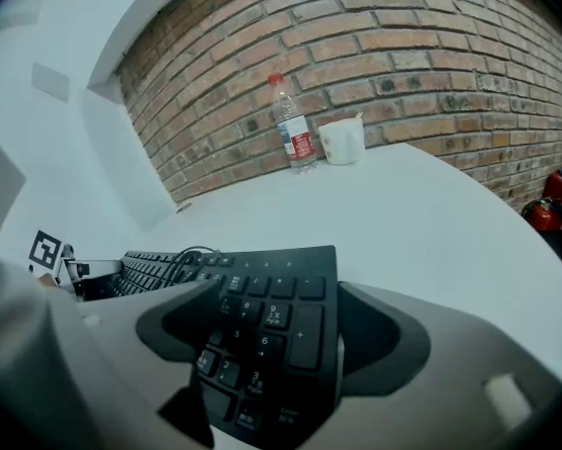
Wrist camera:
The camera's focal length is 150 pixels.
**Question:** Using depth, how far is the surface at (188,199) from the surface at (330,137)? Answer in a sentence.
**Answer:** The surface at (188,199) and the surface at (330,137) are 566 mm apart.

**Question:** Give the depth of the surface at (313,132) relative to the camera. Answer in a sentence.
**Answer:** The surface at (313,132) has a depth from the camera of 346 mm.

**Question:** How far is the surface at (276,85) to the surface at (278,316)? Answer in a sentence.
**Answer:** The distance from the surface at (276,85) to the surface at (278,316) is 368 mm.

